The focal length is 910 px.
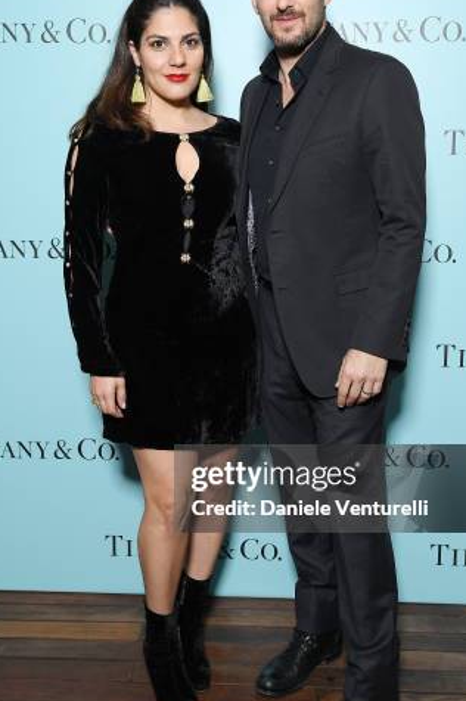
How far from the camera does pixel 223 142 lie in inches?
82.1

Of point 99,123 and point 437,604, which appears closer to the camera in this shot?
point 99,123

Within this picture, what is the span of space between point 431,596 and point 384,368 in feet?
3.75

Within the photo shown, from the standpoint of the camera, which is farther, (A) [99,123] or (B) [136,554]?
(B) [136,554]

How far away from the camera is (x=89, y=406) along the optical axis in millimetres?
2682

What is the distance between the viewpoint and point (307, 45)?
1.93m

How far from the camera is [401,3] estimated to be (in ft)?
7.78

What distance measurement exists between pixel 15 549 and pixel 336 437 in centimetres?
130

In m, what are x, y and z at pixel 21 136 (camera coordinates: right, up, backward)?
(-0.58, 0.59, -2.52)

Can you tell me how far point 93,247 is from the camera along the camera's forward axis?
6.55ft

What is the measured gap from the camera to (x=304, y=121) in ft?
6.10

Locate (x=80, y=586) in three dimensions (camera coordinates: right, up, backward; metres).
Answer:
(-0.47, -0.72, -2.81)

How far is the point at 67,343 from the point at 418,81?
1211 mm

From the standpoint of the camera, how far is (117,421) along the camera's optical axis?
208 cm

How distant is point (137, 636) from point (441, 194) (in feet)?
4.80

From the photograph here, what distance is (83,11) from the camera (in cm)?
244

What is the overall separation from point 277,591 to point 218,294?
1.11 m

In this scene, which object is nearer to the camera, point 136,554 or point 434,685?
point 434,685

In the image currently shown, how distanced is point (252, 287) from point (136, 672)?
1.04m

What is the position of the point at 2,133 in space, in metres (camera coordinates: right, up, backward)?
(-0.64, 0.60, -2.53)

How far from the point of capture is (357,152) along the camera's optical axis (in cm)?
182
